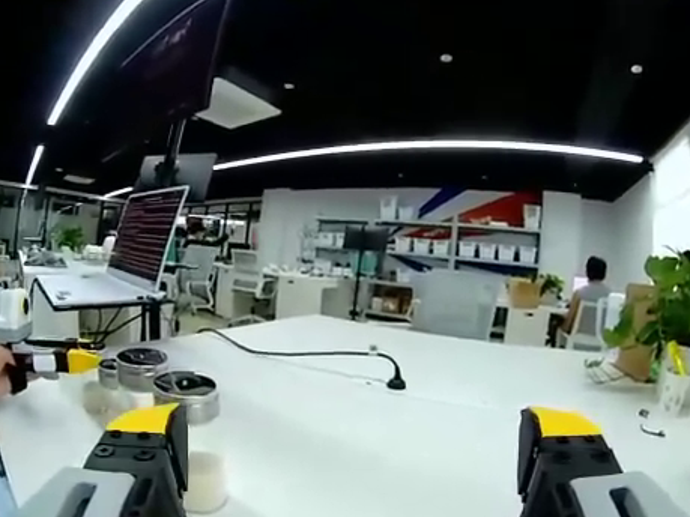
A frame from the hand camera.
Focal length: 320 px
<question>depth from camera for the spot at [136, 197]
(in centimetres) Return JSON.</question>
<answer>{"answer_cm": 76.7}</answer>
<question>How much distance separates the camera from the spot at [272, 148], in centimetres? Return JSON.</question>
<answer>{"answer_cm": 471.0}</answer>
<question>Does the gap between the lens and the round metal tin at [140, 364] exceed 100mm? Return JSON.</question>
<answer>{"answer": true}</answer>
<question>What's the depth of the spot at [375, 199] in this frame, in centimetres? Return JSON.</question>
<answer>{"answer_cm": 560.3}</answer>
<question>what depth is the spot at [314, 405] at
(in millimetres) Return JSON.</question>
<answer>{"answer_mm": 461}</answer>
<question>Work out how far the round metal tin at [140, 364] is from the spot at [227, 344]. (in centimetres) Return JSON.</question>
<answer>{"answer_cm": 52.1}</answer>
